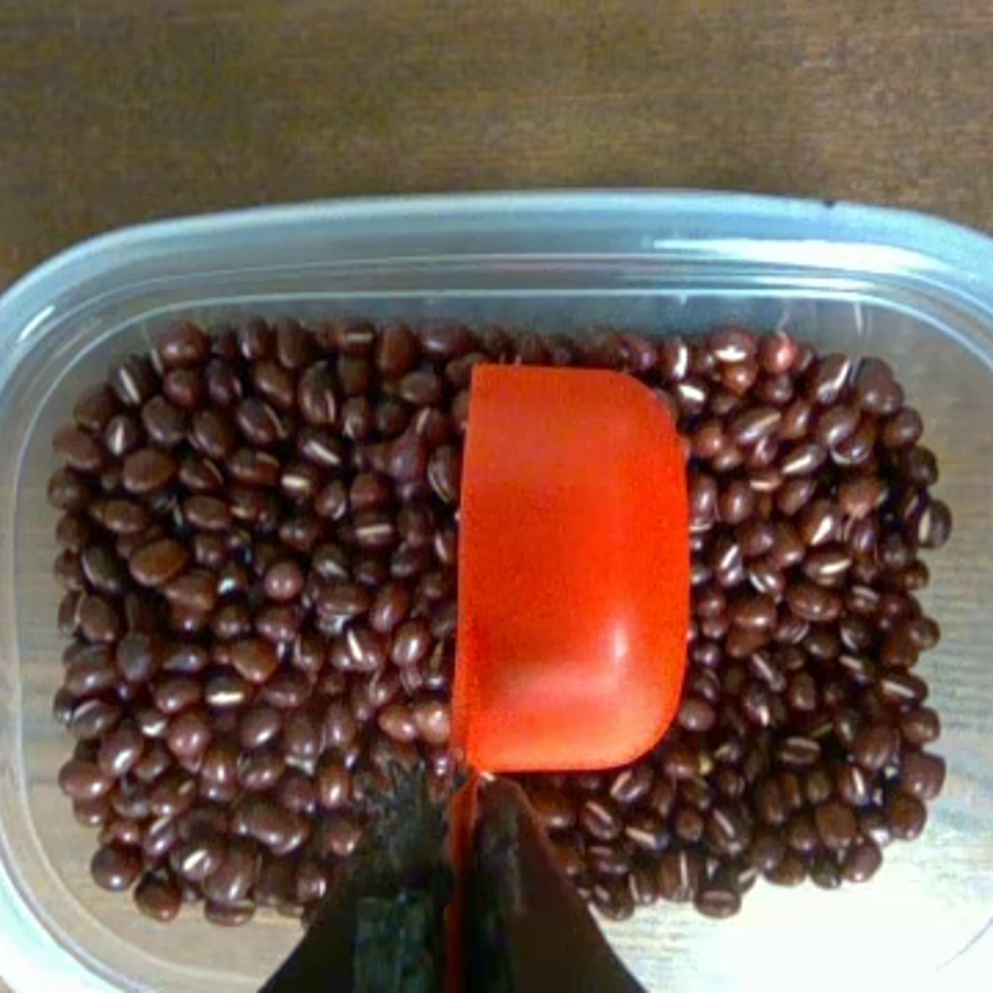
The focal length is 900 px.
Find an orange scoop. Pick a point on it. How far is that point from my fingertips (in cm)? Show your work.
Where the fingertips would meet: pixel (468, 823), depth ~ 9.5 cm
Orange scoop: pixel (572, 492), depth ~ 11.1 cm
Forward = object depth - fingertip depth = 11.1 - 9.5 = 1.6 cm
Right of the fingertips ~ 1.3 cm
Down from the fingertips ~ -3.5 cm
Distance = sqrt(forward**2 + right**2 + down**2) = sqrt(1.6**2 + 1.3**2 + (-3.5)**2) = 4.1 cm
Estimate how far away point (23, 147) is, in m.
0.193
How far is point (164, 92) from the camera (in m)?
0.189
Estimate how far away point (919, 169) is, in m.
0.176
